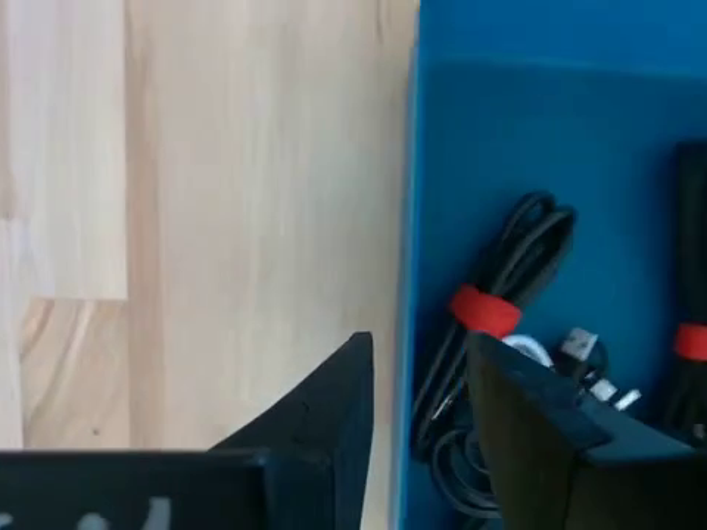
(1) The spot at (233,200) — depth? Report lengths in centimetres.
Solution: approx. 20.9 cm
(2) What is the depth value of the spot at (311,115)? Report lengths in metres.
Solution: approx. 0.207 m
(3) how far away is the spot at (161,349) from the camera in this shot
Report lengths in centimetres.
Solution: approx. 21.4 cm
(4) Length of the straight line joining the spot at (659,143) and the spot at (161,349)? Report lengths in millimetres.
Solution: approx. 245 mm
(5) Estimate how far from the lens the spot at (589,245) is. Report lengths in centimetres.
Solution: approx. 21.7 cm
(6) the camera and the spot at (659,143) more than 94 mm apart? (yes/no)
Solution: yes
